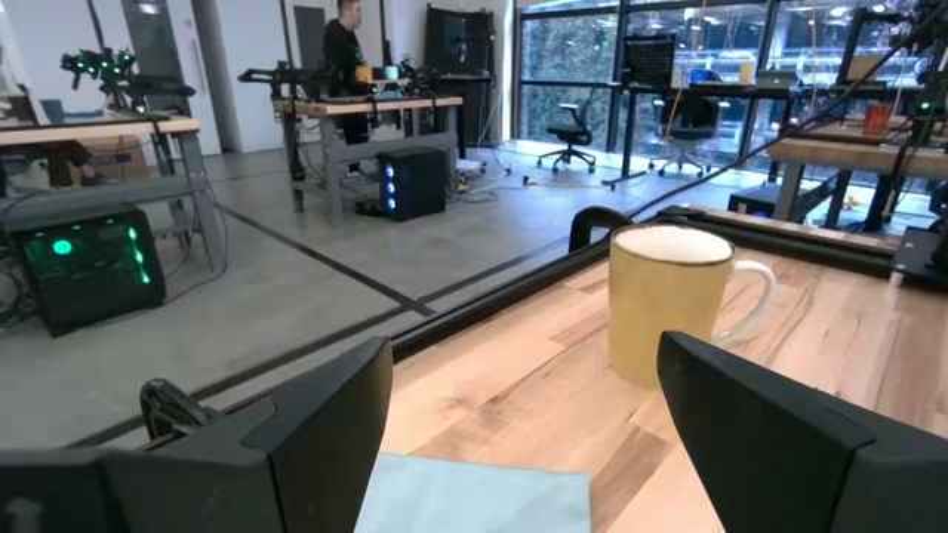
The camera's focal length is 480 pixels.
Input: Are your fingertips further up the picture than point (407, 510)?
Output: yes
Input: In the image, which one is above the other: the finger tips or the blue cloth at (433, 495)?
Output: the finger tips
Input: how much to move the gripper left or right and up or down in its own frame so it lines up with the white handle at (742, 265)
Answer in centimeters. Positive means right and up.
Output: (19.9, -7.0)
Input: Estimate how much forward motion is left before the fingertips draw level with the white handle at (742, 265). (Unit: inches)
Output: 10.3
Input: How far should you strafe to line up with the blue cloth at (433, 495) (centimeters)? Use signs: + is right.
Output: -3.9
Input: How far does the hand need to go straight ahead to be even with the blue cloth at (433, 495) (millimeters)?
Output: 133
